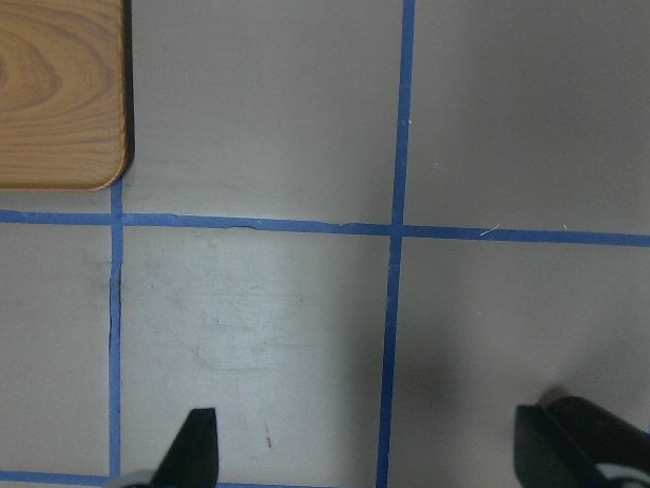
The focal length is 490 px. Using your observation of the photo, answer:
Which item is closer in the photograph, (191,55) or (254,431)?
(191,55)

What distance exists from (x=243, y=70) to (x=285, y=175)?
3.72 inches

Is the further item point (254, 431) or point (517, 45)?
point (254, 431)

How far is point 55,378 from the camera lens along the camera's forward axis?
0.43 meters

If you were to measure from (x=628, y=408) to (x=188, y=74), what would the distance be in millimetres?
481

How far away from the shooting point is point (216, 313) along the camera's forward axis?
0.43 m

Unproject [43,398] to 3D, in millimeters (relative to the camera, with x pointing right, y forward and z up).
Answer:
(-251, 437, -138)

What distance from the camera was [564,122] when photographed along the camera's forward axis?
1.344ft

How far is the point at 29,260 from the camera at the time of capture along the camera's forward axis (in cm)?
42.5

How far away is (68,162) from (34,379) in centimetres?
19.6

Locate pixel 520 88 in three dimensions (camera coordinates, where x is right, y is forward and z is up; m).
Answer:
(0.164, 0.408, 0.131)

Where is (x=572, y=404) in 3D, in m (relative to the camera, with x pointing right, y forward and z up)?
(0.211, 0.417, -0.137)

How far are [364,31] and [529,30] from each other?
13.7cm

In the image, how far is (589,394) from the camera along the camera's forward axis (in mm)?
432

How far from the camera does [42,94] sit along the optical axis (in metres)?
0.41

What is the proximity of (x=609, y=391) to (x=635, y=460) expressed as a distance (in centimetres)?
10.8

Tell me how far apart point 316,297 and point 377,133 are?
150 mm

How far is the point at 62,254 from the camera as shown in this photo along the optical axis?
42.5 cm

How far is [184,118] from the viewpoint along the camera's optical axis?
16.25 inches

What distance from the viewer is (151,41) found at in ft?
1.34
